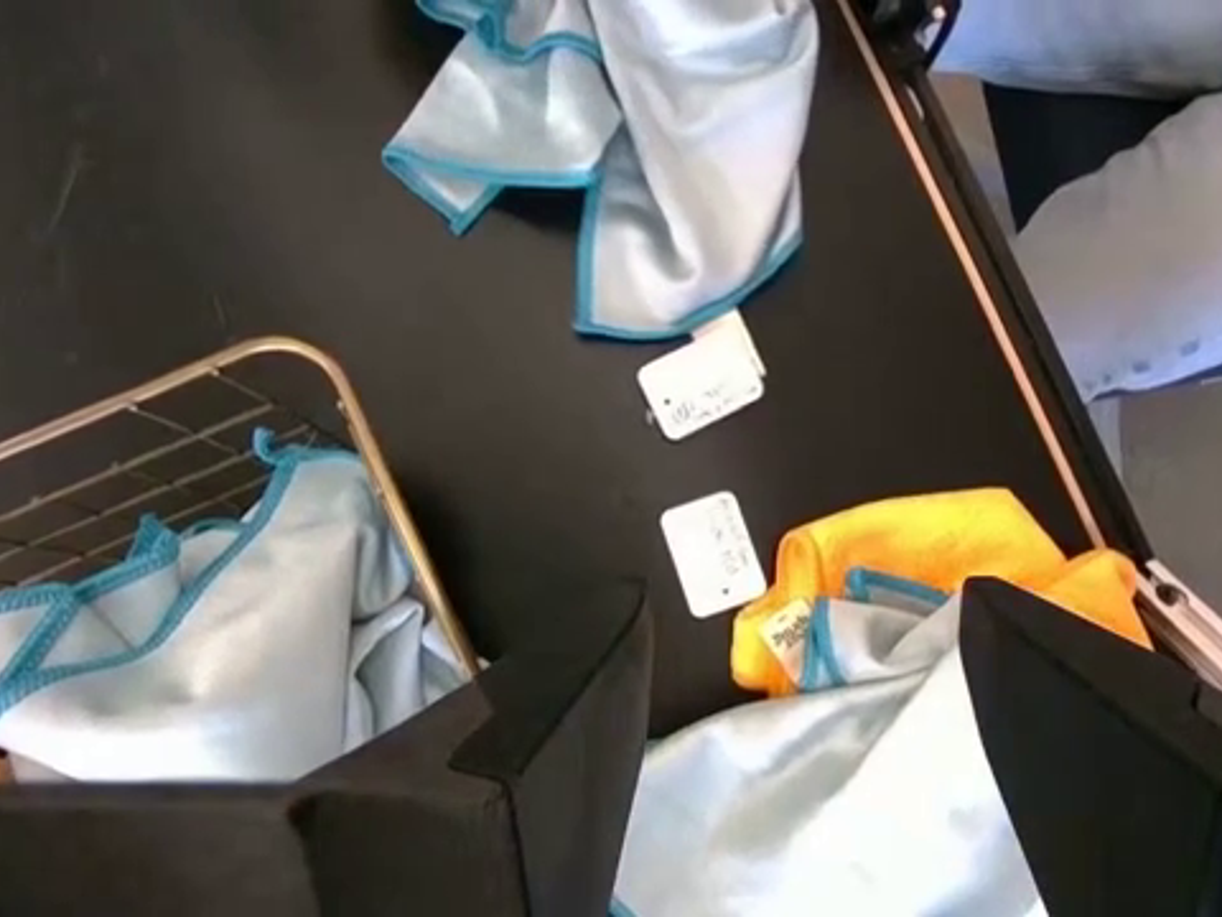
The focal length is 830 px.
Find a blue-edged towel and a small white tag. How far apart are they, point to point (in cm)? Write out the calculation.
Blue-edged towel: pixel (630, 100), depth: about 36.3 cm
Small white tag: pixel (703, 526), depth: about 37.1 cm
Offset across the image: about 19.1 cm
Depth offset = 37.1 - 36.3 = 0.8 cm
Straight-line distance = sqrt(offset across the image^2 + depth offset^2) = sqrt(19.1^2 + 0.8^2) = 19.1 cm
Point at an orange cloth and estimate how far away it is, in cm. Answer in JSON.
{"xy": [935, 538], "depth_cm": 36.6}
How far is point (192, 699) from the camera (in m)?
0.27
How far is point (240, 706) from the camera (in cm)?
27.6
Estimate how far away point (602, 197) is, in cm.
37.1
